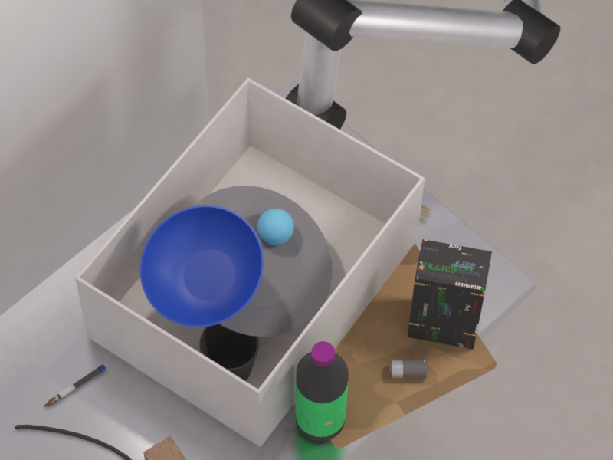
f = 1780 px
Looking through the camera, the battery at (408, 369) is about 2.48 m away.
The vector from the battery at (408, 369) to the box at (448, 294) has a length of 0.14 m.
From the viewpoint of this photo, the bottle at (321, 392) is 2.32 m away.
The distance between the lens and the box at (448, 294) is 2.40 m.
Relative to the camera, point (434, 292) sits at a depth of 2.40 m.
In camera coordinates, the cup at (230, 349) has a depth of 2.50 m.
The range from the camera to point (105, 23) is 2.68 m.
